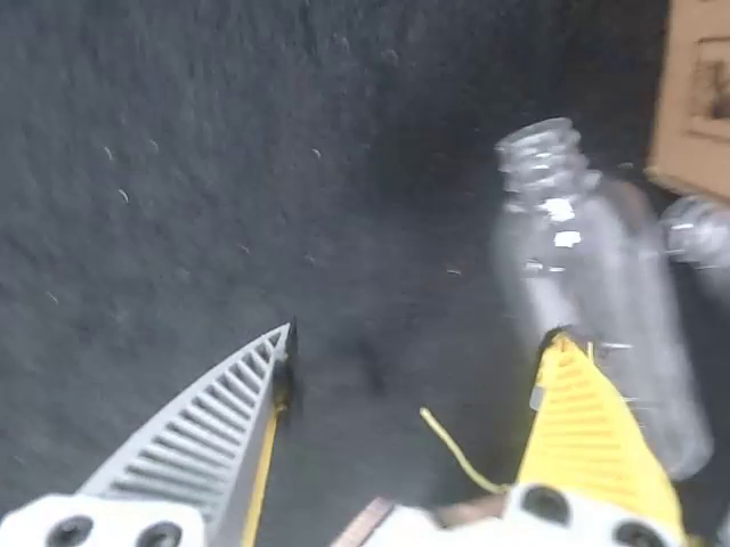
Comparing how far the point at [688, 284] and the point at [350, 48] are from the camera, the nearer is the point at [350, 48].
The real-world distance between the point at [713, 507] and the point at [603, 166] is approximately 155 mm.
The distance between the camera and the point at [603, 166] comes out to 159 mm.
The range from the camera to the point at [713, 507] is 210 mm.
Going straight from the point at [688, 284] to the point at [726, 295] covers 15 mm.
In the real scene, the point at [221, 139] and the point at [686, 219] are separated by 143 mm, point to point.
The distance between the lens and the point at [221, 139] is 156 mm.
